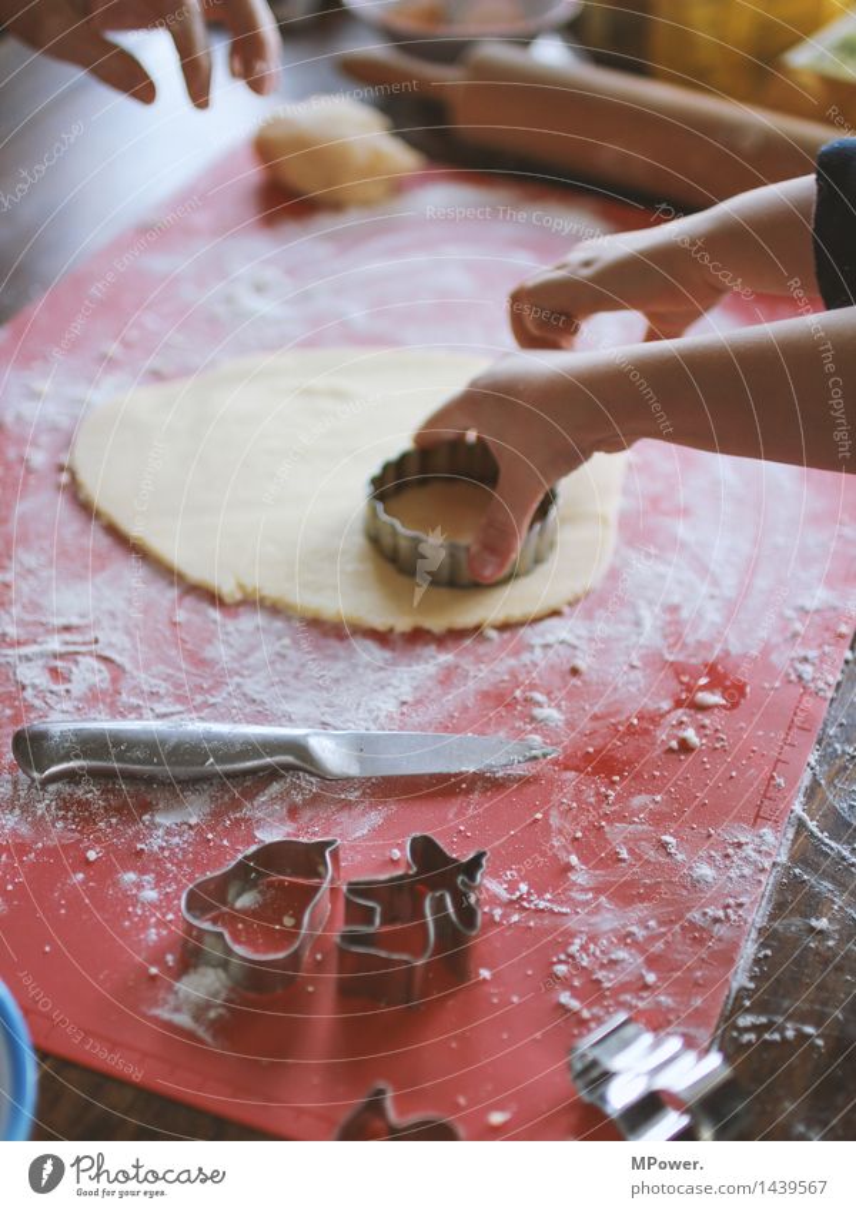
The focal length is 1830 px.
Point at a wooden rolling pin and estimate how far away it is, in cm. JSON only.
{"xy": [607, 124], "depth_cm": 95.8}
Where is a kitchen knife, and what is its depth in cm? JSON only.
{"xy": [251, 749], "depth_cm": 66.0}
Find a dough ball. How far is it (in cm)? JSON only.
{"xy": [334, 151], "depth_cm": 95.3}
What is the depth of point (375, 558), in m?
0.75
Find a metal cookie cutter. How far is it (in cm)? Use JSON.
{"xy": [434, 545], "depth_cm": 72.8}
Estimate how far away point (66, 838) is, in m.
0.65
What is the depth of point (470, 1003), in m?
0.61
